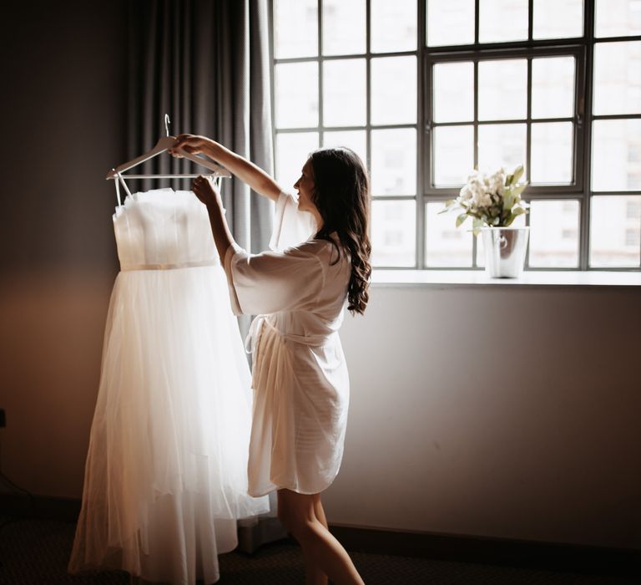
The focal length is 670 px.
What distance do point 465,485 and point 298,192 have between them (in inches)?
49.7

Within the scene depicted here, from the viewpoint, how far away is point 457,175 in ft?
8.82

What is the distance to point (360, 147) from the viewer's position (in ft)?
9.04

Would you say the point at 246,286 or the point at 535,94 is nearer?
the point at 246,286

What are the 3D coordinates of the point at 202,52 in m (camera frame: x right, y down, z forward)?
(-0.42, -0.85, 2.36)

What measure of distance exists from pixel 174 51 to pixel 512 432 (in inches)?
71.8

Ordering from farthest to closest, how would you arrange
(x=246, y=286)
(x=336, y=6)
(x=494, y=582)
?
(x=336, y=6) > (x=494, y=582) > (x=246, y=286)

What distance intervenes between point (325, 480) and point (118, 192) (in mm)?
1072

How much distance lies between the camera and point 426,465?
246 cm

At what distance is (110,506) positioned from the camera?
2.01m

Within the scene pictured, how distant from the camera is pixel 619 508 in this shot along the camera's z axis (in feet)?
7.66

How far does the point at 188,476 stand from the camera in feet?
6.64

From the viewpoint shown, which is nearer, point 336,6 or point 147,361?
point 147,361

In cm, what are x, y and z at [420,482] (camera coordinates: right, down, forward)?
(37, 71, 247)

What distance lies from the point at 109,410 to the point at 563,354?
1.52m

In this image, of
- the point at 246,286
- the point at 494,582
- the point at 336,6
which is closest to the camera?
the point at 246,286

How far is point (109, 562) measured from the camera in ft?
7.04

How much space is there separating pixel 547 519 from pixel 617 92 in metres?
1.61

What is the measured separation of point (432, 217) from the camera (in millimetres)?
2721

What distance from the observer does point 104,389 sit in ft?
6.71

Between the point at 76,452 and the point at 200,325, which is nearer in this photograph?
the point at 200,325

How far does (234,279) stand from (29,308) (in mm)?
1400

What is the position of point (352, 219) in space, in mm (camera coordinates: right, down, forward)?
(86, -195, 1777)
